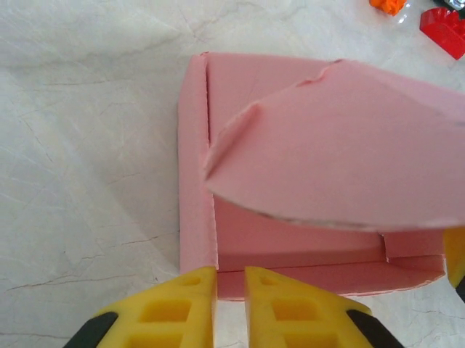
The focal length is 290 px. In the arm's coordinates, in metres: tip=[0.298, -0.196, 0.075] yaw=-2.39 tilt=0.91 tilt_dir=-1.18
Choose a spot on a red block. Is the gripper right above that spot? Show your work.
Red block: at (441, 23)
Going straight down, the gripper lands at: (182, 284)
Offset right in the picture ~ 0.273 m
Offset up in the picture ~ 0.273 m
Picture right, in the arm's axes = (cos(yaw), sin(yaw)) = (cos(-2.39), sin(-2.39)) = (-0.731, -0.683)
Picture up, in the arm's axes = (-sin(yaw), cos(yaw)) = (0.683, -0.731)
Move = offset right * picture right + offset up * picture up = 0.273 * (-0.731, -0.683) + 0.273 * (0.683, -0.731) = (-0.013, -0.386) m
Goal = tip + move = (0.298, -0.196) + (-0.013, -0.386) = (0.285, -0.582) m
Distance to move = sqrt((-0.013)**2 + (-0.386)**2) = 0.386 m
Lined up (within 0.02 m)? 0.386 >= 0.02, so no
